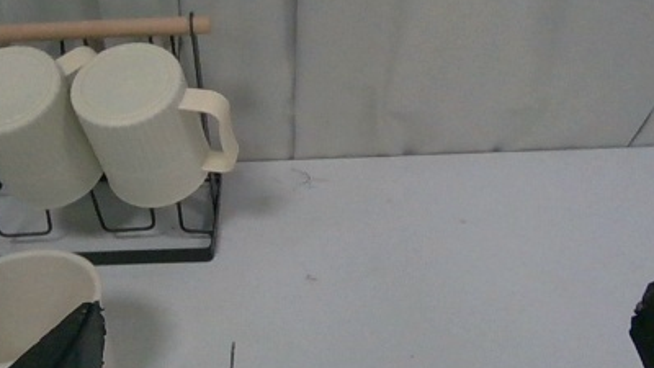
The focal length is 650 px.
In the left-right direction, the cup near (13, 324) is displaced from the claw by one hundred seventy-six millimetres to the left.
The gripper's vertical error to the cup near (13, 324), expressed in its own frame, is two hundred thirteen millimetres down.
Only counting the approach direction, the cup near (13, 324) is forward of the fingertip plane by two hundred thirteen millimetres.
